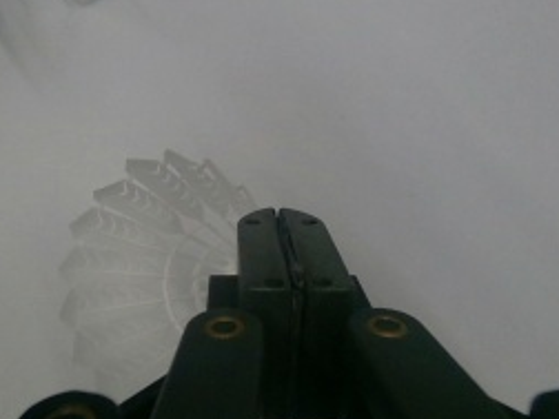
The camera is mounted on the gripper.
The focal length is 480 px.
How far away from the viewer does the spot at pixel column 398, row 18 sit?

9.4 inches

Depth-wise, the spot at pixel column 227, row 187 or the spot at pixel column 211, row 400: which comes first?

the spot at pixel column 211, row 400

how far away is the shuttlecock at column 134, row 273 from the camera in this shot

7.9 inches

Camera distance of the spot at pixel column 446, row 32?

9.3 inches

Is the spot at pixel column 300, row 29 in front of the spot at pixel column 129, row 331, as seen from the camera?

no

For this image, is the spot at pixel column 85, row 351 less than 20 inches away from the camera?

yes

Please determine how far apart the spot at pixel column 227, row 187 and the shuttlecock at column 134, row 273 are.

2.2 inches

